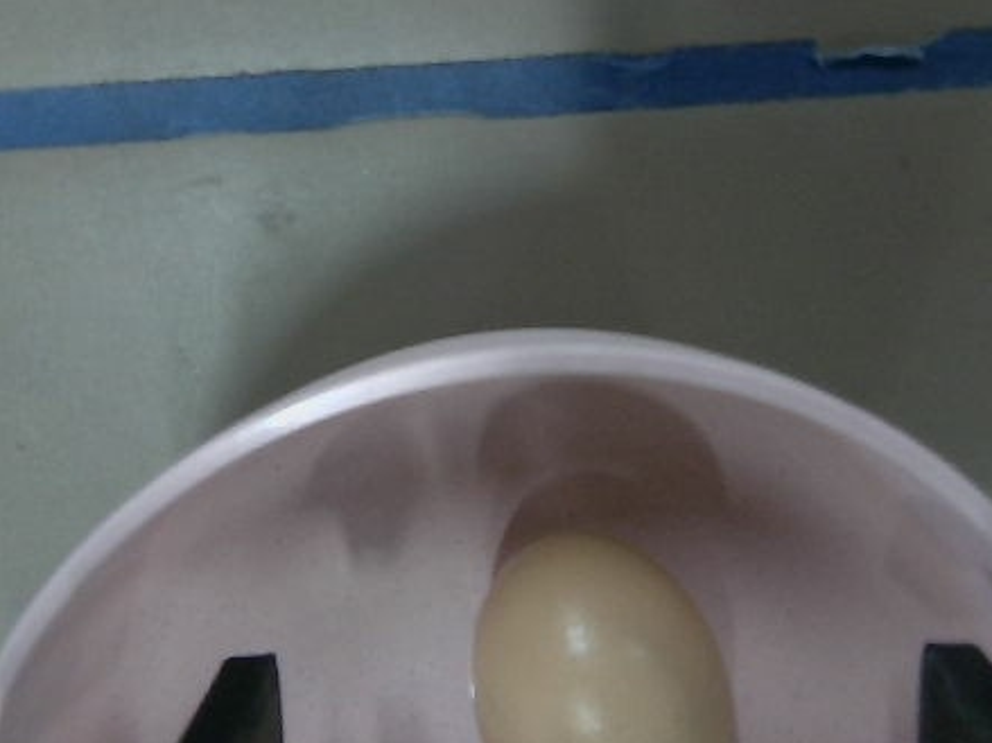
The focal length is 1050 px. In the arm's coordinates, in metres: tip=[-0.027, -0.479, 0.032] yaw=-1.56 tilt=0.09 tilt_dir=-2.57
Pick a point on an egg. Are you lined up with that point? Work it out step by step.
Egg: pixel (599, 687)
Going straight down, the gripper lands at: (586, 656)
Gap right in the picture ~ 0.002 m
Gap up in the picture ~ -0.005 m
Picture right, in the arm's axes = (cos(yaw), sin(yaw)) = (cos(-1.56), sin(-1.56)) = (0.011, -1.000)
Picture up, in the arm's axes = (-sin(yaw), cos(yaw)) = (1.000, 0.011)
Move = gap right * picture right + gap up * picture up = 0.002 * (0.011, -1.000) + (-0.005) * (1.000, 0.011) = (-0.005, -0.002) m
Goal = tip + move = (-0.027, -0.479) + (-0.005, -0.002) = (-0.032, -0.481) m
Distance to move = sqrt((-0.005)**2 + (-0.002)**2) = 0.005 m
Lined up (within 0.02 m)? 0.005 < 0.02, so yes
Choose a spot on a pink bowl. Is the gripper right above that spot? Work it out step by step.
Pink bowl: pixel (346, 529)
Going straight down, the gripper lands at: (586, 656)
Gap right in the picture ~ -0.040 m
Gap up in the picture ~ 0.015 m
Picture right, in the arm's axes = (cos(yaw), sin(yaw)) = (cos(-1.56), sin(-1.56)) = (0.011, -1.000)
Picture up, in the arm's axes = (-sin(yaw), cos(yaw)) = (1.000, 0.011)
Move = gap right * picture right + gap up * picture up = -0.040 * (0.011, -1.000) + 0.015 * (1.000, 0.011) = (0.015, 0.040) m
Goal = tip + move = (-0.027, -0.479) + (0.015, 0.040) = (-0.012, -0.439) m
Distance to move = sqrt(0.015**2 + 0.040**2) = 0.043 m
Lined up (within 0.02 m)? 0.043 >= 0.02, so no
